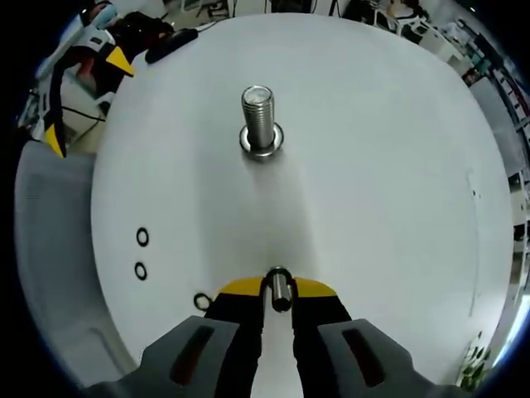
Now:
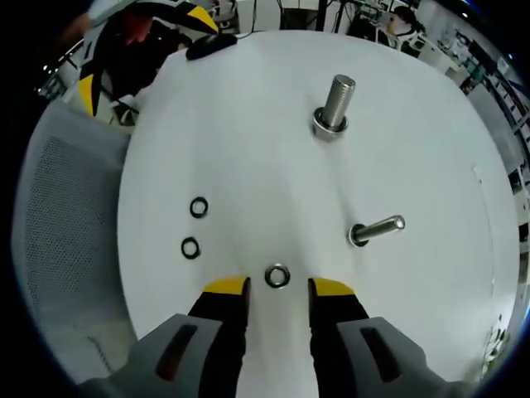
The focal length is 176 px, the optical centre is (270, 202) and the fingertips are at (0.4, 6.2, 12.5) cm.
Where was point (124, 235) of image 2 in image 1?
[99, 255]
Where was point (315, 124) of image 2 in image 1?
[245, 146]
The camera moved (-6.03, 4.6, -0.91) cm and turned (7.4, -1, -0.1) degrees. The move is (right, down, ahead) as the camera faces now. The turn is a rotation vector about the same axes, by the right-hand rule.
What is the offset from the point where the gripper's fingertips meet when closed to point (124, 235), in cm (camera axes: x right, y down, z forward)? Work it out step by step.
Match in image 1: (99, 255)
Lens distortion: too large to triangulate
Estimated depth ~ 13.7 cm
Right of the camera ~ -15.5 cm
Down from the camera ~ 3.6 cm
Offset = (right, down, depth) - fingertips = (-15.5, 3.6, 13.7) - (0.4, 6.2, 12.5) = (-15.9, -2.6, 1.2) cm
Is that point where the fingertips would close? no
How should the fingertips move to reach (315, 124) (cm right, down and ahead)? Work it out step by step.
Match in image 1: (245, 146)
Lens distortion: too large to triangulate
Estimated depth ~ 15.3 cm
Right of the camera ~ 4.3 cm
Down from the camera ~ -7.4 cm
Offset = (right, down, depth) - fingertips = (4.3, -7.4, 15.3) - (0.4, 6.2, 12.5) = (3.9, -13.6, 2.8) cm
Is that point where the fingertips would close? no
